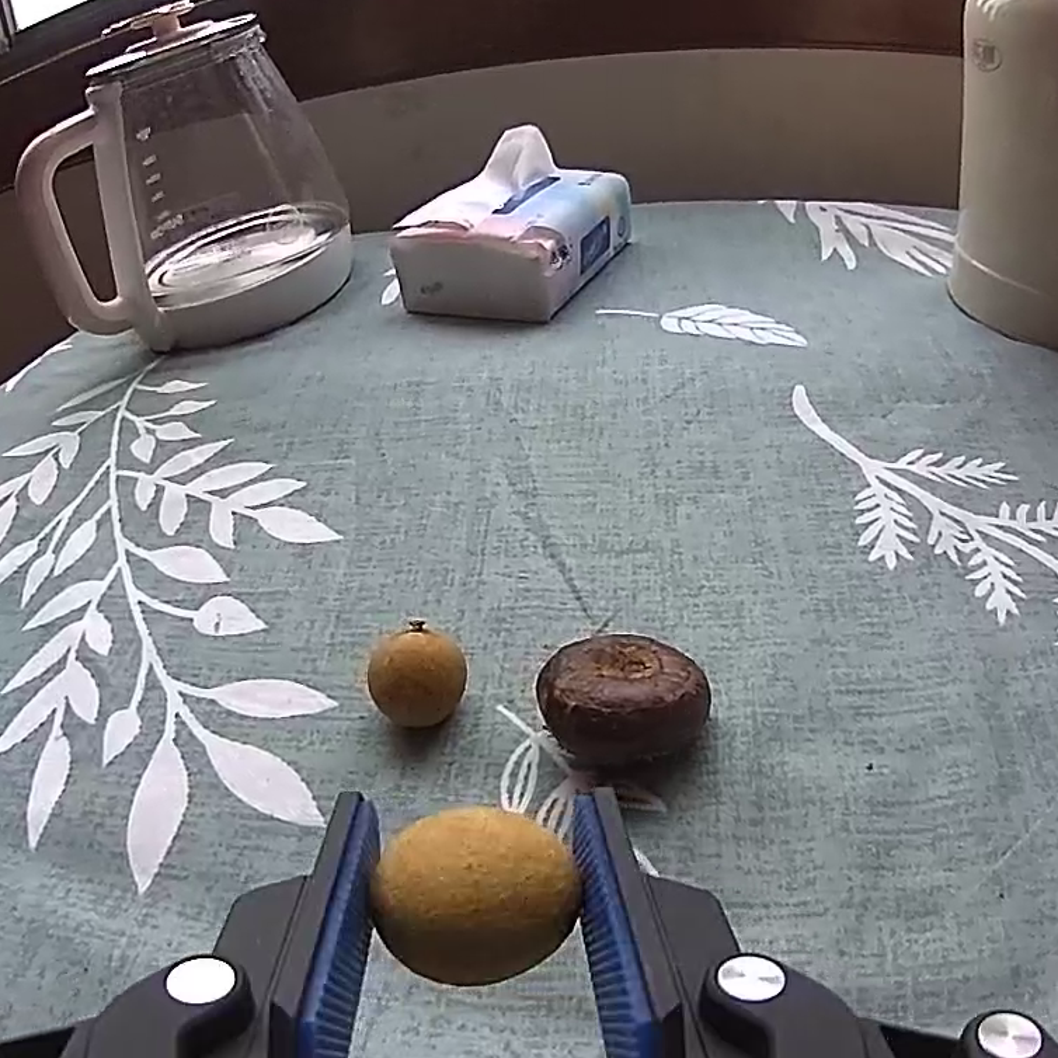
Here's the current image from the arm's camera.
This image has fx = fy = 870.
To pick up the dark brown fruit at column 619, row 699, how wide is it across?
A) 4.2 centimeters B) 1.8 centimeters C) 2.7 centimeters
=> A) 4.2 centimeters
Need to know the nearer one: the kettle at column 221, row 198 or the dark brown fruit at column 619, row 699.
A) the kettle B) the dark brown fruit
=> B) the dark brown fruit
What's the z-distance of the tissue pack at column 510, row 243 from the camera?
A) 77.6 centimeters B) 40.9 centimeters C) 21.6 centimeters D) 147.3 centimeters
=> B) 40.9 centimeters
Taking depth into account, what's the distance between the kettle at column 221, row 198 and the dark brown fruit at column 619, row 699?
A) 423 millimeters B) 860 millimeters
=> A) 423 millimeters
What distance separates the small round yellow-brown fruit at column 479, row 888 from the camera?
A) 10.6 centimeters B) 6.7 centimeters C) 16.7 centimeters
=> A) 10.6 centimeters
